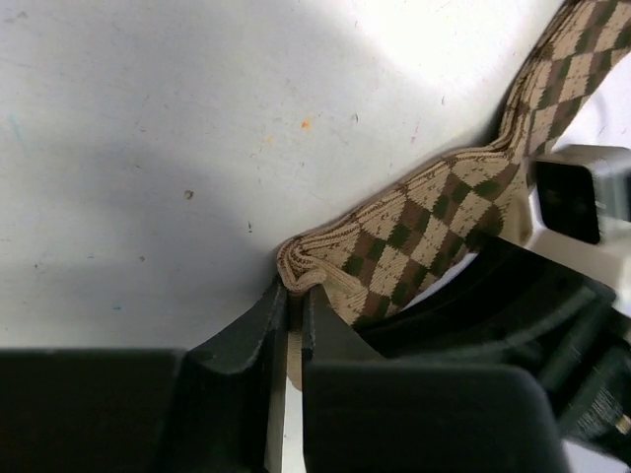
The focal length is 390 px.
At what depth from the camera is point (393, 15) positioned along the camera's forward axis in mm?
126

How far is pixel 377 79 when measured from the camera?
0.441 feet

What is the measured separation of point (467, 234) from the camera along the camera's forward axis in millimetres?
206

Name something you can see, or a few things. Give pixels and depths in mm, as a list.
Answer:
- socks (325, 271): 149 mm

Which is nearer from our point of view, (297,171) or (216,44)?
(216,44)

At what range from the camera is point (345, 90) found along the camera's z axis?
0.420ft

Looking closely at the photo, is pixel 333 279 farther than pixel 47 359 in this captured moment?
Yes

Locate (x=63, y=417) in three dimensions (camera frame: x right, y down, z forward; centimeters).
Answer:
(-2.0, 1.5, 3.1)

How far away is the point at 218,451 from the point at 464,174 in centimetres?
17.0

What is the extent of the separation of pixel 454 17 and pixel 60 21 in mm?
129

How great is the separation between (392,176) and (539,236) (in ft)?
0.37

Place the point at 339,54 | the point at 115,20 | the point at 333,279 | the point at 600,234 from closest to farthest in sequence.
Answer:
the point at 115,20
the point at 339,54
the point at 333,279
the point at 600,234

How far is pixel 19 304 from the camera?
3.80 inches

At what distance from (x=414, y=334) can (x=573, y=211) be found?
10.4 cm

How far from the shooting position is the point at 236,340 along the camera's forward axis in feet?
0.28

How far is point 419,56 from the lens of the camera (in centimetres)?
14.2

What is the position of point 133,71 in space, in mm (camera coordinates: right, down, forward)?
(-42, -39, 88)

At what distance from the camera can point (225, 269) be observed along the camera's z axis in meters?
0.13
